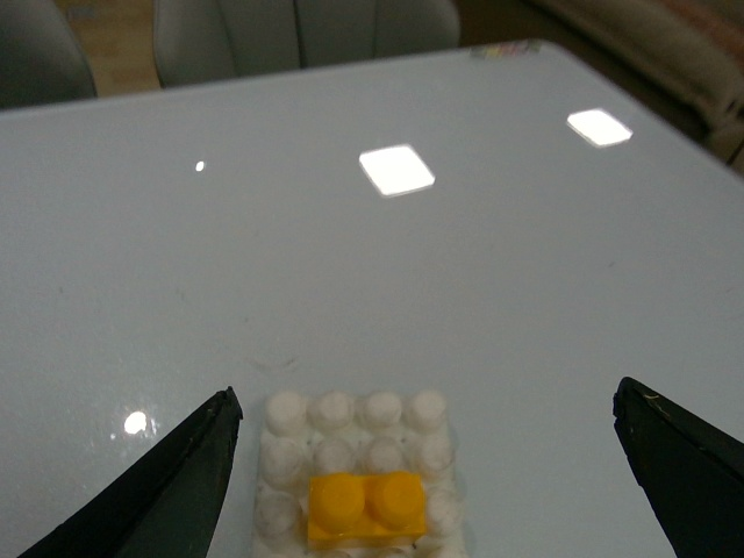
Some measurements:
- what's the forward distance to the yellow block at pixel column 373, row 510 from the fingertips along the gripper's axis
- 6.6 centimetres
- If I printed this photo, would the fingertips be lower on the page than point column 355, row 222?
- yes
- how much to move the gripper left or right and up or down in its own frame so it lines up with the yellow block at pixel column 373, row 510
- left: 0.8 centimetres and down: 14.3 centimetres
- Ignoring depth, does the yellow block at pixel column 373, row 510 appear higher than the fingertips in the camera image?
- no
